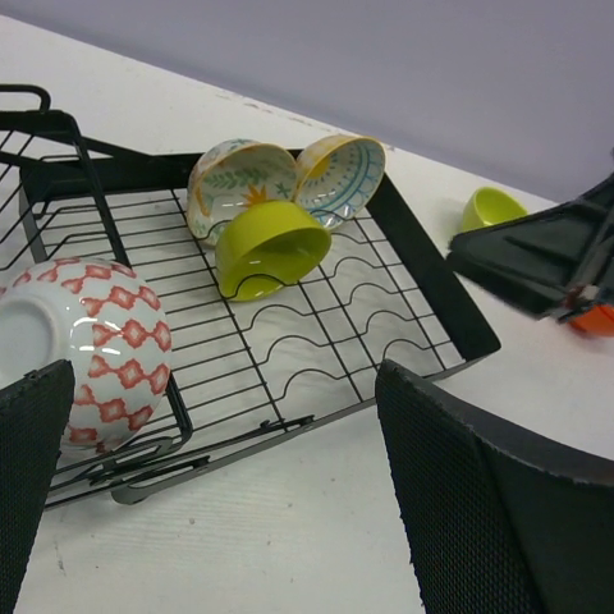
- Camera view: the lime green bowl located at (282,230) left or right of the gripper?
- right
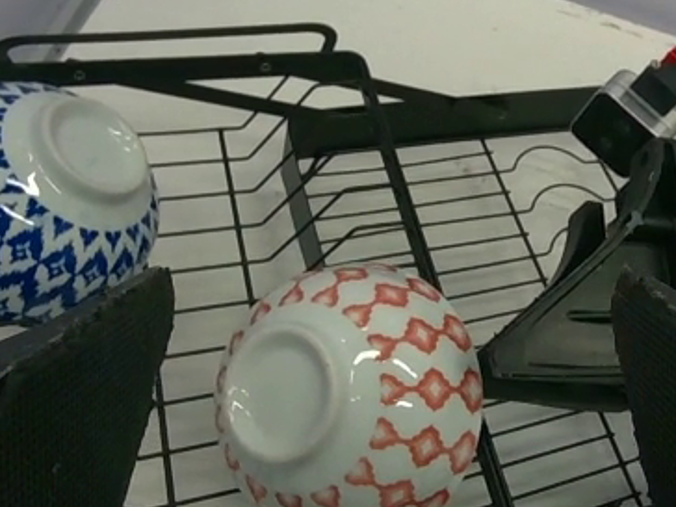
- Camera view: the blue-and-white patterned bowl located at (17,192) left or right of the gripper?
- left
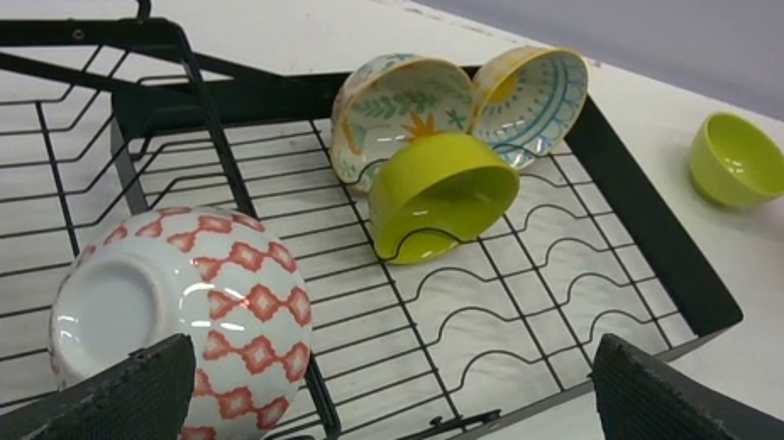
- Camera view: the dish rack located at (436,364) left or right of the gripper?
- right
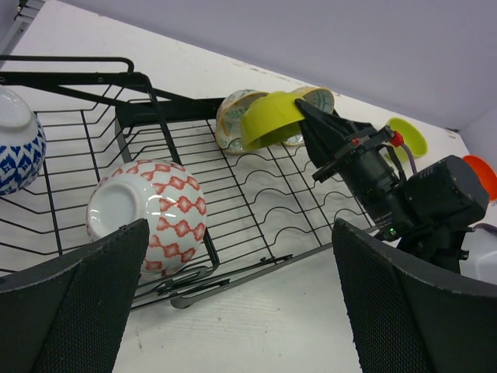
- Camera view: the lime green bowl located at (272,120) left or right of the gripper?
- right
